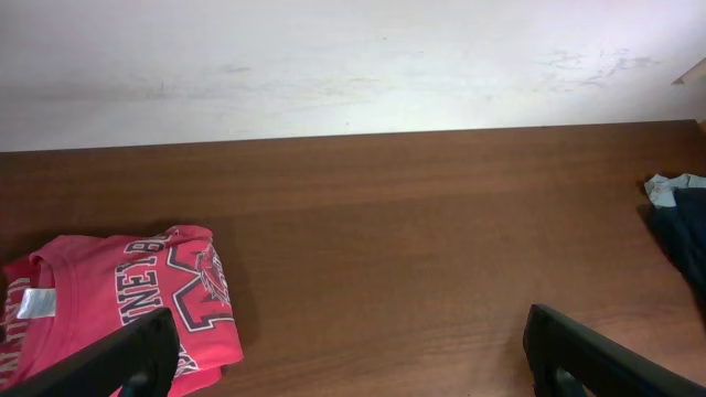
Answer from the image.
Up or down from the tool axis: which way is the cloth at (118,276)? down
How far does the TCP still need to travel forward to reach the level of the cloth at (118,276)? 277 millimeters
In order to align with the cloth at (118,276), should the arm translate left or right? left
